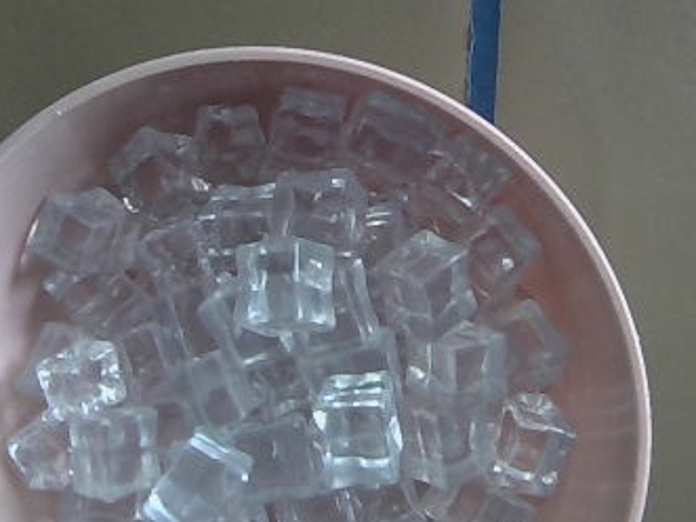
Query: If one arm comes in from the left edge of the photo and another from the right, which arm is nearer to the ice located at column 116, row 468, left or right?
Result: left
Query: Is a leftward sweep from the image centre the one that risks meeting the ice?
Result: yes
